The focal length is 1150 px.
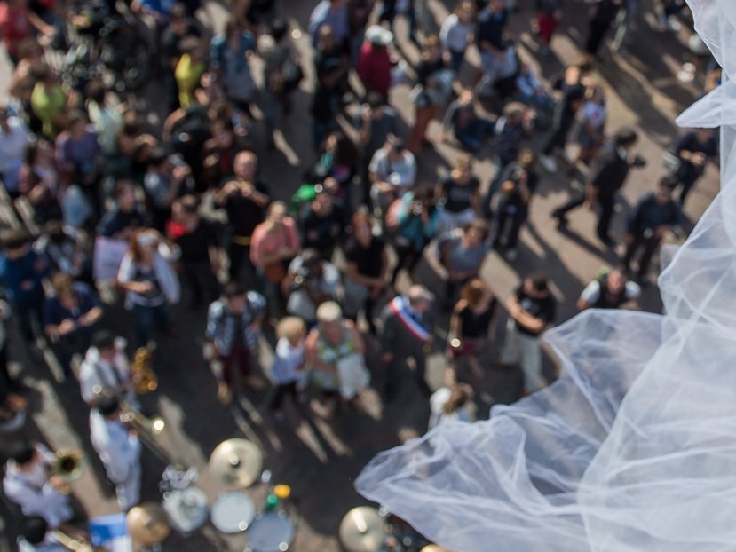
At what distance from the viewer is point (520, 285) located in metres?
11.3

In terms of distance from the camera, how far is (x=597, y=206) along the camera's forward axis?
1231 cm

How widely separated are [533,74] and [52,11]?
5.44 m

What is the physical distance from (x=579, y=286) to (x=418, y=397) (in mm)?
2371

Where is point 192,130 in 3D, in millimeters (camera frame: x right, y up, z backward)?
(-1614, 1385, -11175)

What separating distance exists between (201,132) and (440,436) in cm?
836

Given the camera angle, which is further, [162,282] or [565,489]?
[162,282]

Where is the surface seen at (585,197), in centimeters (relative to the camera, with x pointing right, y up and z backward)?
(244, 88, -1271)

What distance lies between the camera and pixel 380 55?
12.1m

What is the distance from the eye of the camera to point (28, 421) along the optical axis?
10.5m

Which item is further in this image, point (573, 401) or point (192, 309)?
point (192, 309)

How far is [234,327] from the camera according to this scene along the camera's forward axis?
33.5 ft

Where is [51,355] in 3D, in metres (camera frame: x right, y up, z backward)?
(-2.75, -0.68, -10.94)

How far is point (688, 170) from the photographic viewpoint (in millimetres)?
11763

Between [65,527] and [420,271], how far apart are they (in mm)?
4228

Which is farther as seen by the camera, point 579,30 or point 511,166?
point 579,30

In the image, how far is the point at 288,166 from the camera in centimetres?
1276

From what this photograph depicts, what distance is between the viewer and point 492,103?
13.8 metres

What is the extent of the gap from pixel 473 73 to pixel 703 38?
11550mm

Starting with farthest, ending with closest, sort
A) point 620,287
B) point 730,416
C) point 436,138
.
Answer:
1. point 436,138
2. point 620,287
3. point 730,416

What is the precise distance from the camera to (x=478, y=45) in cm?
1326

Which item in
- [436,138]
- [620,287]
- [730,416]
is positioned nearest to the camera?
[730,416]

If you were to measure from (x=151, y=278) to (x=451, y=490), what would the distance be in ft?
24.7
